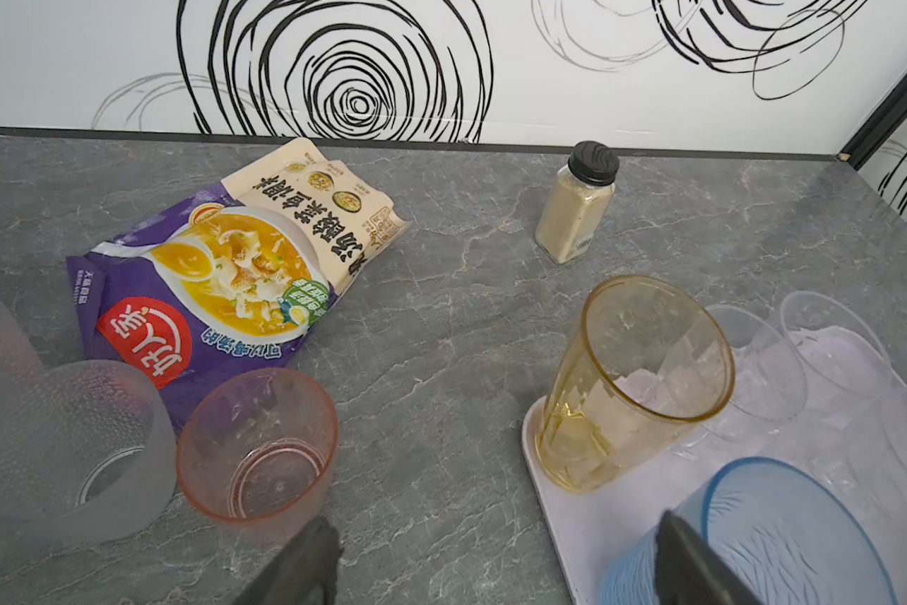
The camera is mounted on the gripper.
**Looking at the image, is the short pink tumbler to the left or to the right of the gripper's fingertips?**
Left

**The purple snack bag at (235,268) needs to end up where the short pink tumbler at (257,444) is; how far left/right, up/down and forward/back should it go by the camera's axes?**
Right 4.7 cm, down 10.5 cm, back 5.9 cm

